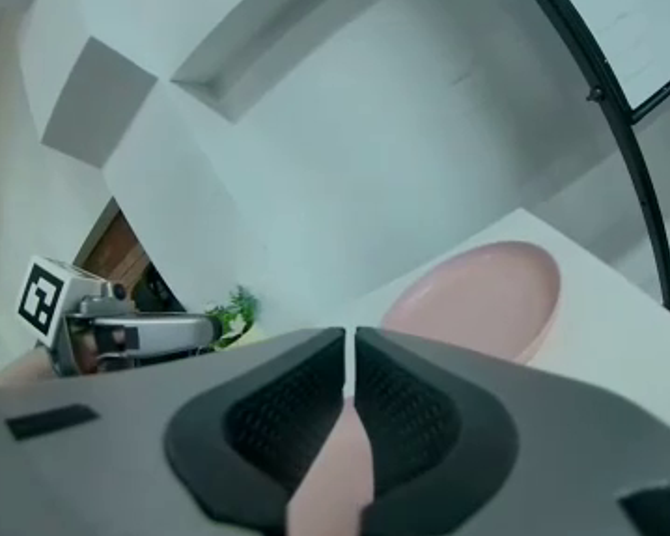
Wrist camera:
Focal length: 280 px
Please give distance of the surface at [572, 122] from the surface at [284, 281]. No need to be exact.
Approx. 82 centimetres
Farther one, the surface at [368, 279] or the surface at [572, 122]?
The surface at [368, 279]
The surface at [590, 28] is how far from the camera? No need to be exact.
Approx. 21 centimetres
